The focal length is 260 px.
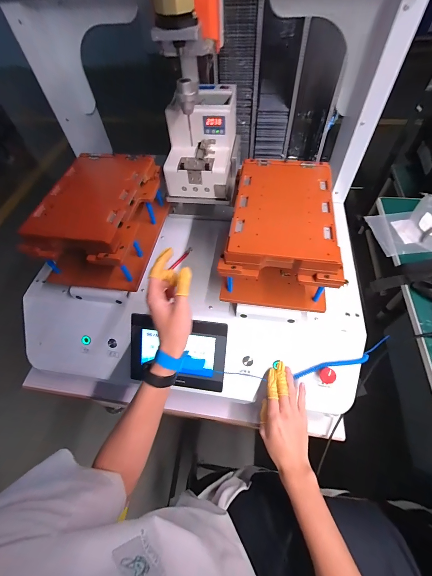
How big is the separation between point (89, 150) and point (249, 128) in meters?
0.821

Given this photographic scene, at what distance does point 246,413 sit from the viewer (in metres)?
0.607

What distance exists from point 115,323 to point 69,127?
46.4 centimetres

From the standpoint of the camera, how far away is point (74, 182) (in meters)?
0.509

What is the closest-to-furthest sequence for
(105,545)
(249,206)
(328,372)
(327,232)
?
(105,545) < (327,232) < (249,206) < (328,372)

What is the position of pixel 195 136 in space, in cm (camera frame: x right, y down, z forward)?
(-4.0, -30.5, 52.9)

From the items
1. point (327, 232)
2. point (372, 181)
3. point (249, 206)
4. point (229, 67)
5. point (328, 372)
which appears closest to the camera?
point (327, 232)

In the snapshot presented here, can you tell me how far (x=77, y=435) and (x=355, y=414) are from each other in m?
1.102

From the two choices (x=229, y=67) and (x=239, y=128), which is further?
(x=239, y=128)

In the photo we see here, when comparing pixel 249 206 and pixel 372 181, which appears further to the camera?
pixel 372 181

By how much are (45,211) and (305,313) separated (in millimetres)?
517

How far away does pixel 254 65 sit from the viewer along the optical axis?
1030 millimetres

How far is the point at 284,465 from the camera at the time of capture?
442 millimetres

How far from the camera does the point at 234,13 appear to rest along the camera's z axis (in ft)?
2.868

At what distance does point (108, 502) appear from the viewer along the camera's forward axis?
322 mm

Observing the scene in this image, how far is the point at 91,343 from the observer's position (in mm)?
573

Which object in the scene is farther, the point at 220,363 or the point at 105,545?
the point at 220,363

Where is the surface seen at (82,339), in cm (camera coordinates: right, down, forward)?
(-28.5, 11.0, 56.1)

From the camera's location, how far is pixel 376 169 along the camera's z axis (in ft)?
4.432

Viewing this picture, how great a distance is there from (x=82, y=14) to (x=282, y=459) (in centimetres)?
89.9

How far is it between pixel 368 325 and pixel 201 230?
93.8 cm

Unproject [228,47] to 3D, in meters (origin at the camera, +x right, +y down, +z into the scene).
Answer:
(0.046, -0.876, 0.954)

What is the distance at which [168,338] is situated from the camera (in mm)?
385
